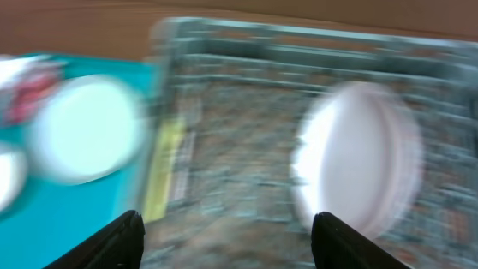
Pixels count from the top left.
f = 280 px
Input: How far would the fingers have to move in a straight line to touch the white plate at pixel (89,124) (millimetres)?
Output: About 450mm.
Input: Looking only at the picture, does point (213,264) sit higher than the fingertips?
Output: No.
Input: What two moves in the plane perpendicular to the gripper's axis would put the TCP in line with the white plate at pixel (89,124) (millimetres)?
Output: Left 239mm, down 128mm.
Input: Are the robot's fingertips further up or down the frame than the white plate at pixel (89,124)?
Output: Down.
